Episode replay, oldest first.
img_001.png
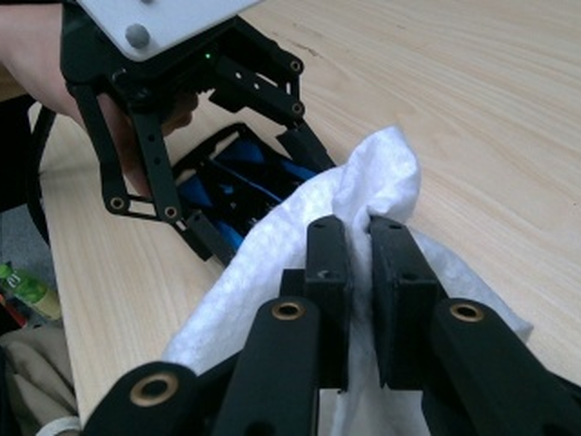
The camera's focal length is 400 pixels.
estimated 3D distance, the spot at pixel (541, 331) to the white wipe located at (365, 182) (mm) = 108
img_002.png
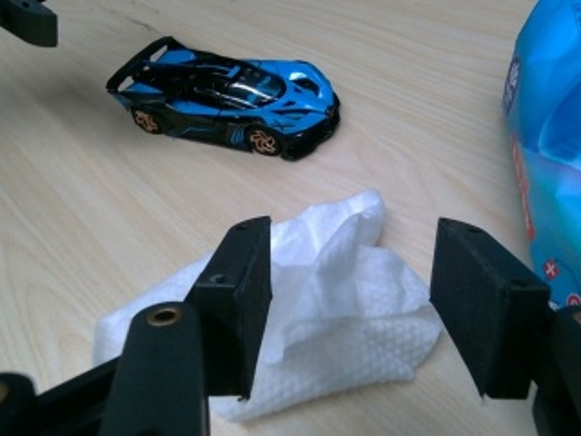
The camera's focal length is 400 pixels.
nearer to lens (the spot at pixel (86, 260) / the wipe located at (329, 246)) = wipe located at (329, 246)
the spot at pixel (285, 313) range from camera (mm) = 149
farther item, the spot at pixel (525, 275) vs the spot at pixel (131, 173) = spot at pixel (131, 173)
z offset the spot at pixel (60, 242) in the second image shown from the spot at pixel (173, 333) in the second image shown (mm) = 161
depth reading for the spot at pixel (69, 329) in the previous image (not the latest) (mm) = 220
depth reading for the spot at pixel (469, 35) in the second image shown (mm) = 289
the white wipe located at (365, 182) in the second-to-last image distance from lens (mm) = 115
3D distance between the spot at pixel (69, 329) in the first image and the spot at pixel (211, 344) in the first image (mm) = 173
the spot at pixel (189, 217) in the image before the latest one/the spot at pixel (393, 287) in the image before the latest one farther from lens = spot at pixel (189, 217) in the image before the latest one
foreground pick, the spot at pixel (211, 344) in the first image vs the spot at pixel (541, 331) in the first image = spot at pixel (211, 344) in the first image
